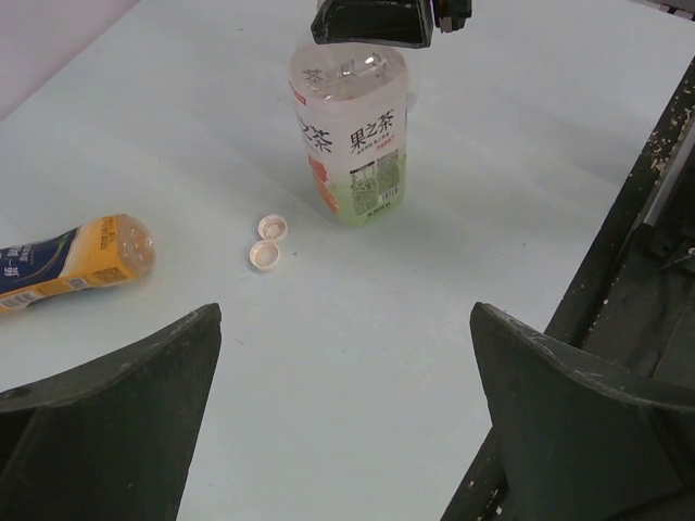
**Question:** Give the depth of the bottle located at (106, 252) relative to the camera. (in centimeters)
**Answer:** 39.9cm

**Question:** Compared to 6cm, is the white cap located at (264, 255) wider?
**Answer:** no

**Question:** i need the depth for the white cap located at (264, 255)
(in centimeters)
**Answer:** 45.2cm

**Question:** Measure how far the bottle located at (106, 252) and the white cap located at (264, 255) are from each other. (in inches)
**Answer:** 5.9in

